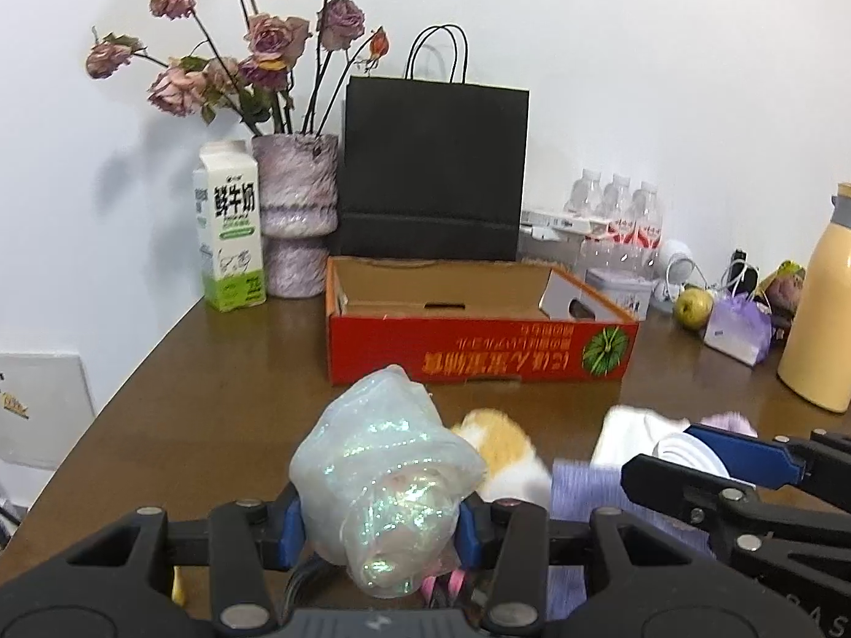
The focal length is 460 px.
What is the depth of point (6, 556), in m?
0.213
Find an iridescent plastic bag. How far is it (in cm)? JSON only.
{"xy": [380, 477], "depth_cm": 10.7}
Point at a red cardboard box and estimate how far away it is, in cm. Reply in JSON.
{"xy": [442, 319], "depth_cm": 41.1}
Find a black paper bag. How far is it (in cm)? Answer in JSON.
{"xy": [431, 169], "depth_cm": 59.0}
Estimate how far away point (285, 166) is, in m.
0.567
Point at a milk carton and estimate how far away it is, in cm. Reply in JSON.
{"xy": [227, 186], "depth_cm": 54.4}
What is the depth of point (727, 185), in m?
0.672
